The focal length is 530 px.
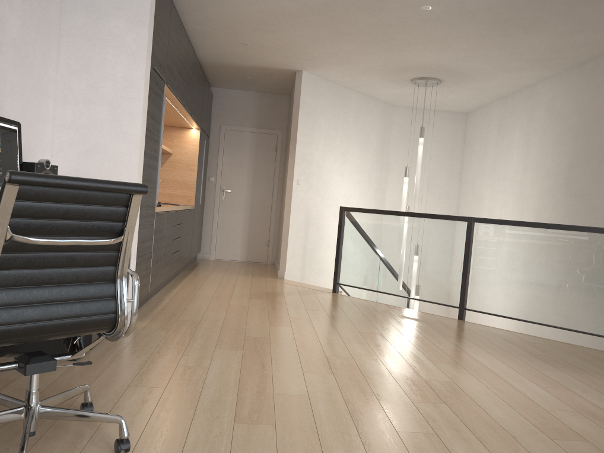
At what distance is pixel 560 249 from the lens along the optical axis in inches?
179

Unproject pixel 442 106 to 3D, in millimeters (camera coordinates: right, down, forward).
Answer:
(2187, -1865, 8165)

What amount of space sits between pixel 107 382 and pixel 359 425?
4.14ft

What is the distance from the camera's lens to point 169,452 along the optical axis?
1970mm

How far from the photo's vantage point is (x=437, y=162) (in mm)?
8551

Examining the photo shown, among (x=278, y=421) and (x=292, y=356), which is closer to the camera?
(x=278, y=421)

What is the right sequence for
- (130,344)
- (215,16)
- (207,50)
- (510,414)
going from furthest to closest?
(207,50), (215,16), (130,344), (510,414)

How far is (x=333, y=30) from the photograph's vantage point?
513cm

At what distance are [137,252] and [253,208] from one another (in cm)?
446

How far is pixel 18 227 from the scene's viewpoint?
5.31ft

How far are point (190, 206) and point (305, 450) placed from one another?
4.93 metres

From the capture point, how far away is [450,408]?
2.68 m

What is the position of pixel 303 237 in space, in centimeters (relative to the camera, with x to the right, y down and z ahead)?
(2, 15, 705)

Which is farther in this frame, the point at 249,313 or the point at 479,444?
the point at 249,313

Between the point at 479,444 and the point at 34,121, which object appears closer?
the point at 479,444

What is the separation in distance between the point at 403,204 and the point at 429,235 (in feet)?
4.78

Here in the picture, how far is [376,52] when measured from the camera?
18.7 ft

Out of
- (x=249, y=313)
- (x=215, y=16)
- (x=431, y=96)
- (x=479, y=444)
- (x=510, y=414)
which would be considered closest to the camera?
(x=479, y=444)

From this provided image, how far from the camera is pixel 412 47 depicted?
17.9ft

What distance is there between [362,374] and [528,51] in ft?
12.8

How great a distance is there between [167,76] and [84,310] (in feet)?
10.2

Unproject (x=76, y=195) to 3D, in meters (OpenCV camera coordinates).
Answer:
(-0.73, -0.10, 1.71)

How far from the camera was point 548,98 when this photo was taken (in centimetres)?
610
